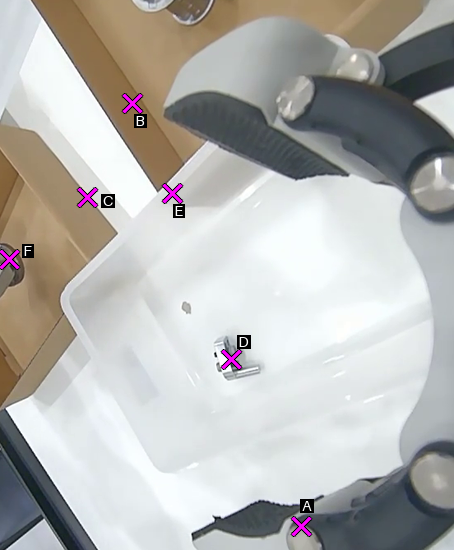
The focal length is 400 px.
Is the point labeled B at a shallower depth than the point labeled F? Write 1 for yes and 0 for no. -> 1
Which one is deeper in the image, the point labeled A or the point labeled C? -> the point labeled C
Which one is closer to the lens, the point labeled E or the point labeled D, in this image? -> the point labeled E
